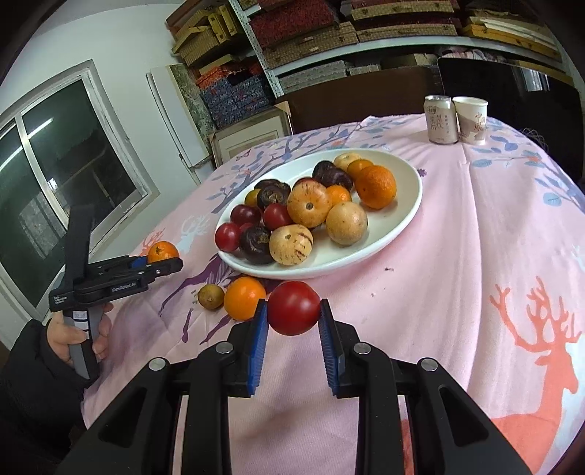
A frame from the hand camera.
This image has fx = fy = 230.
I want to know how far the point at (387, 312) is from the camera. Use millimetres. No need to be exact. The point at (387, 312) appears at a camera distance of 154mm.
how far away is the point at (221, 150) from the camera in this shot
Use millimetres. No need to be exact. From the lens, the point at (221, 150) is about 1431mm away.
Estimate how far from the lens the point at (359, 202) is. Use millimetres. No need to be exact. In camera coordinates, the point at (359, 202) has a depth of 263mm.
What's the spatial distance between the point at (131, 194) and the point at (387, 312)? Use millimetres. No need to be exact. The distance separating the point at (131, 194) and the point at (387, 312) is roughly 1543mm.
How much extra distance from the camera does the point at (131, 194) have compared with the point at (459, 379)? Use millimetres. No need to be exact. The camera's distance to the point at (131, 194) is greater than its distance to the point at (459, 379) by 1047mm.
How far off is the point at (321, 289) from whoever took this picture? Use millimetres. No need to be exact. The photo places the point at (321, 289) at a depth of 194mm.
